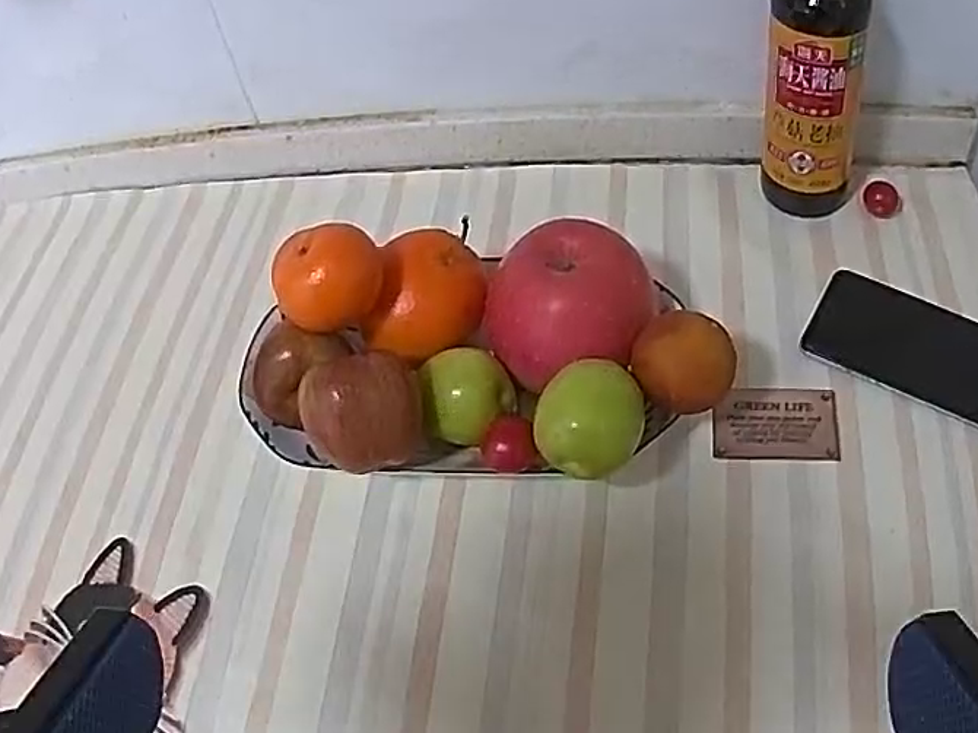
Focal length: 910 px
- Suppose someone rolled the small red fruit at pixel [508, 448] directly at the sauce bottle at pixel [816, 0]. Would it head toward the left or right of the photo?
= right
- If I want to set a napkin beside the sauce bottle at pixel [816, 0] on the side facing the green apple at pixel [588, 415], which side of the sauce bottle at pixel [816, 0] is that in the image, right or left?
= left
